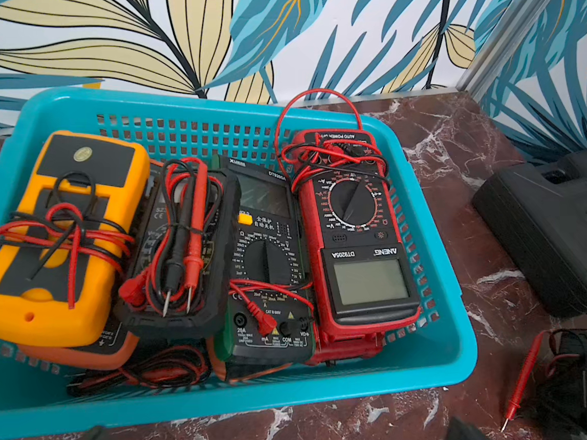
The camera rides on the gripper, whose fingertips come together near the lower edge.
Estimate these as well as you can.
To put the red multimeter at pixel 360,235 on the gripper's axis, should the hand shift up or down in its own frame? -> Go down.
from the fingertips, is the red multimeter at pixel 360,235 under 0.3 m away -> Yes.
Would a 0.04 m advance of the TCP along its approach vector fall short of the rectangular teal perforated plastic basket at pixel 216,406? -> Yes.
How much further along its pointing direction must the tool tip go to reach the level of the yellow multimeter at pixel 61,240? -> It's 12 cm.
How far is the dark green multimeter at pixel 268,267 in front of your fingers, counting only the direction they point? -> Approximately 18 cm.
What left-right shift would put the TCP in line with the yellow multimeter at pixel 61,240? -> Best guess: 13 cm left.
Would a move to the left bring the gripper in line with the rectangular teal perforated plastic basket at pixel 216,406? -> Yes.
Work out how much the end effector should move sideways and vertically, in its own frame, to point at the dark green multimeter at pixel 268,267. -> Go 1 cm left and 5 cm down.
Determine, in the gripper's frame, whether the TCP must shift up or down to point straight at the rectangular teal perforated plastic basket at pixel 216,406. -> Shift down.
